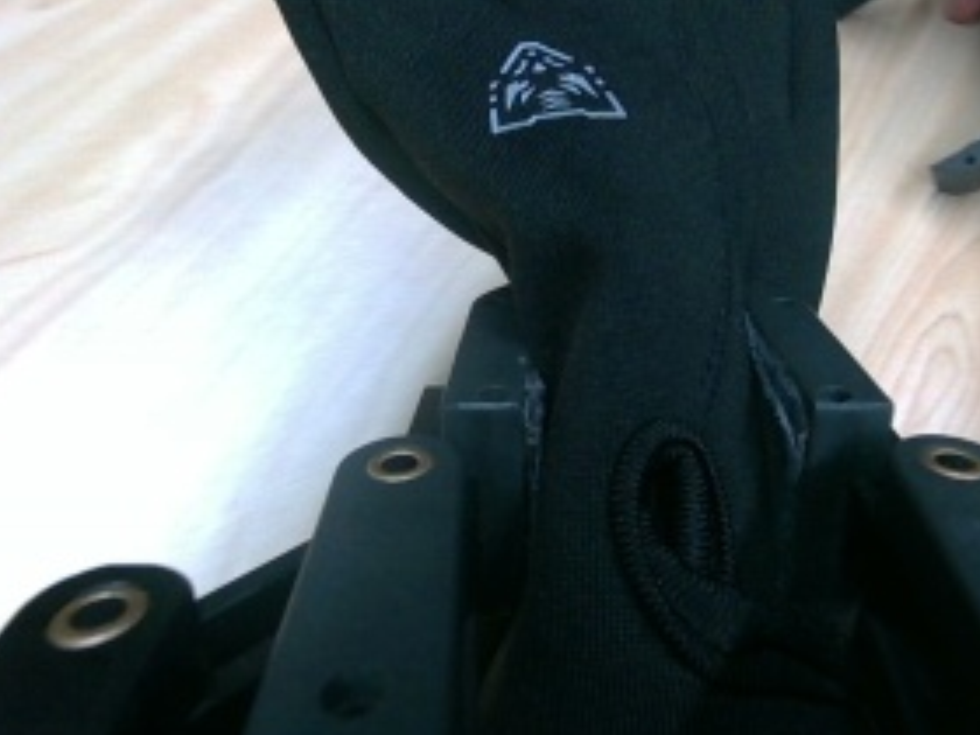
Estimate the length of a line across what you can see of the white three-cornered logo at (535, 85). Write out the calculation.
Real span ≈ 1.5 cm
Edge pixels: (491, 91), (603, 78)
Span in the image = √((603 - 491)² + (91 - 78)²) = 113 px
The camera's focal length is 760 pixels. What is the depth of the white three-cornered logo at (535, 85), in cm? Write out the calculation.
Depth = focal length × real span / span in the image = 760 × 1.5 / 113 = 10.1 cm
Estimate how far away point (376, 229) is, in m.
0.224
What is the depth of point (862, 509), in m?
0.082
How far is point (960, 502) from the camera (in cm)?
7.0
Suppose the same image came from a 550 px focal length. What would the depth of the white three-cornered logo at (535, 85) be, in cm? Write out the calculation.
Depth = focal length × real span / span in the image = 550 × 1.5 / 113 = 7.3 cm
